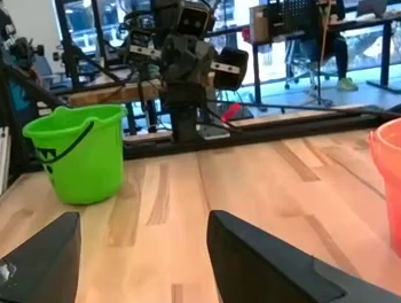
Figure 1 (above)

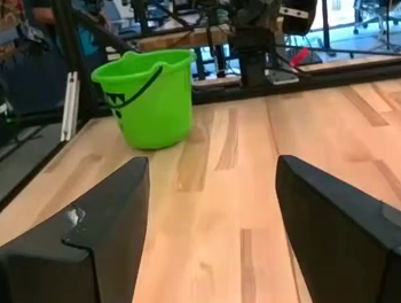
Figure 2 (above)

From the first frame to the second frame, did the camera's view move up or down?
down
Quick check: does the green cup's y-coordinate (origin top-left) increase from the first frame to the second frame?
no
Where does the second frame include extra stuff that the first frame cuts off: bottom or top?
bottom
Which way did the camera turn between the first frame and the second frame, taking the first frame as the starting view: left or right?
left
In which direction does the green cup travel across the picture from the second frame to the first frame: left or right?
left
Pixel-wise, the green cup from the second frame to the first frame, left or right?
left
